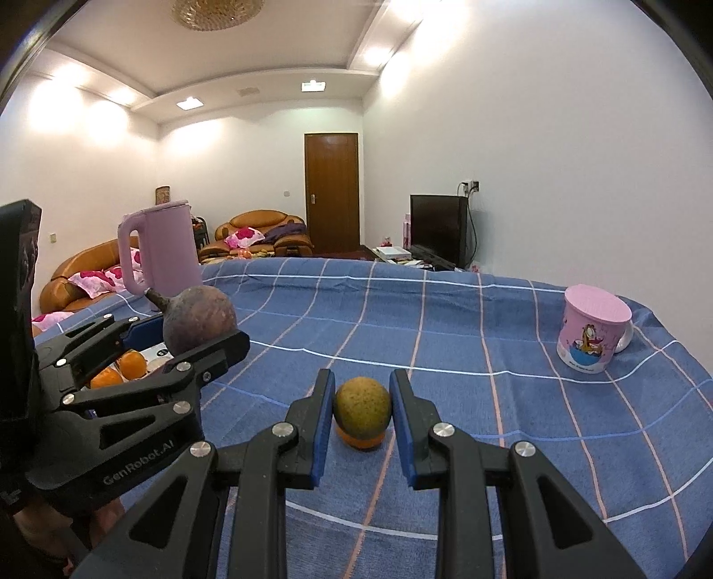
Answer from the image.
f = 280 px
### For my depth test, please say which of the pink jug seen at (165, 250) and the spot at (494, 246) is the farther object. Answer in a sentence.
The spot at (494, 246) is further.

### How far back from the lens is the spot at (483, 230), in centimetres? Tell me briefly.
Close to 149.7 cm.

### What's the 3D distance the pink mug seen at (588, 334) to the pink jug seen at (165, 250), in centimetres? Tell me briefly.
Just about 69.3 cm.

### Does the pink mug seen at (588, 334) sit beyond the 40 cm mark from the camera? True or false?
false

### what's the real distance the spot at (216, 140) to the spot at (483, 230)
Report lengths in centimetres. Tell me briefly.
425.6 cm or so.

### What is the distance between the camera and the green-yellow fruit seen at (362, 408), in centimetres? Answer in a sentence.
The green-yellow fruit seen at (362, 408) sits about 10.2 cm away.

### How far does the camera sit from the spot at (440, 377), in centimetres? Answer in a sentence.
The camera is 27.4 cm from the spot at (440, 377).

